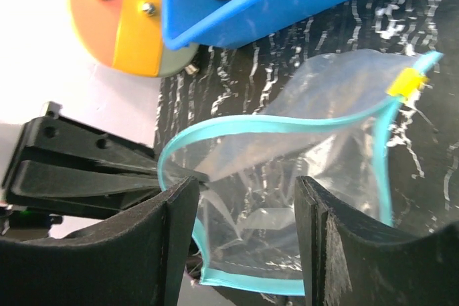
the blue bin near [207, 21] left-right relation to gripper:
left
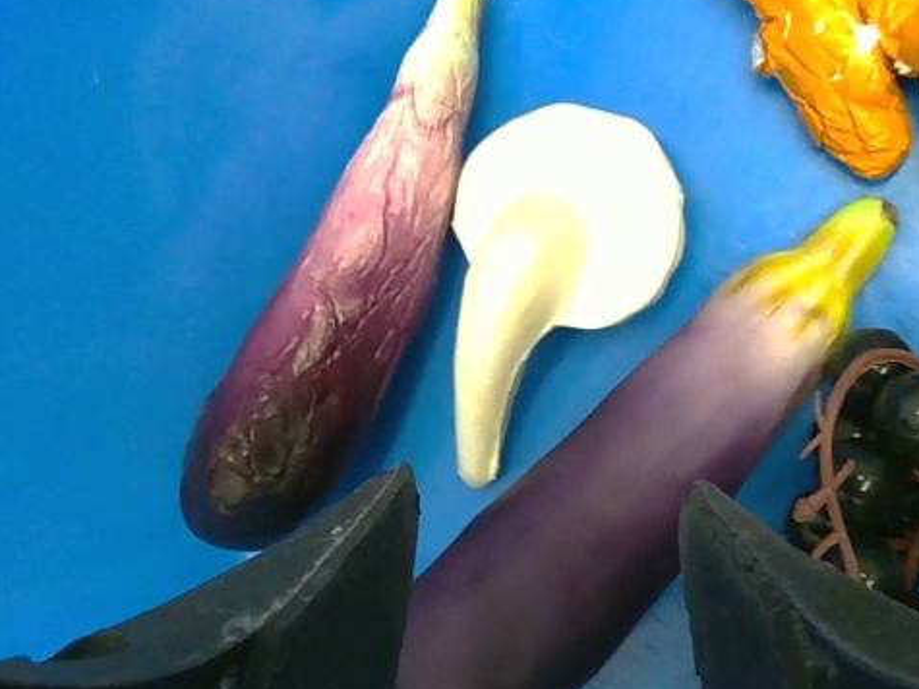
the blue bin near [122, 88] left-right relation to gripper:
left
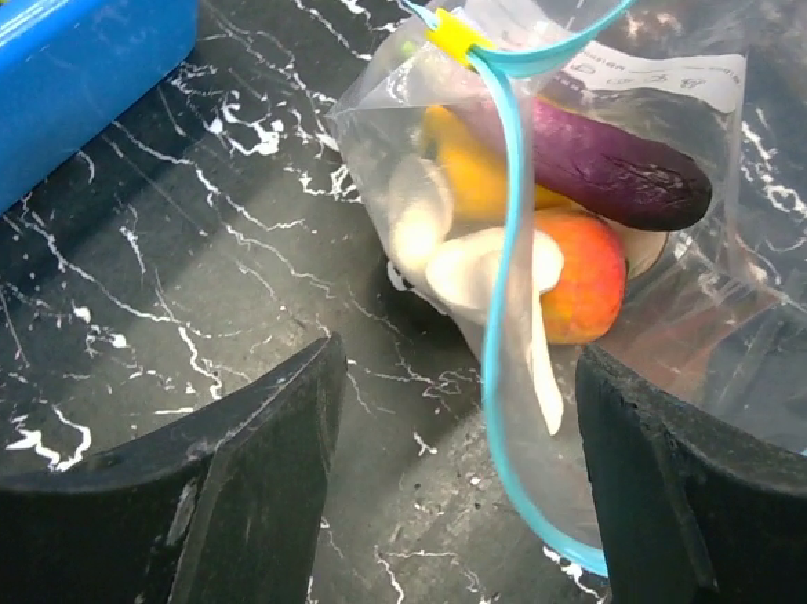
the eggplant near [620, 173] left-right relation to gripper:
right
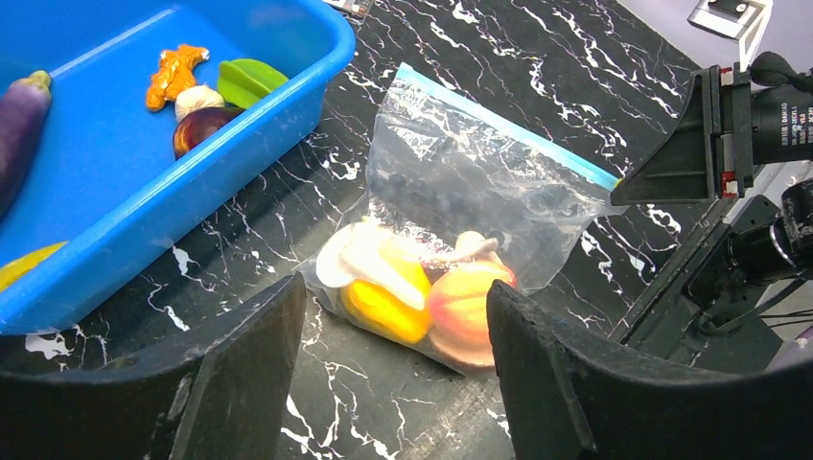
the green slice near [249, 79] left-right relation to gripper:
left
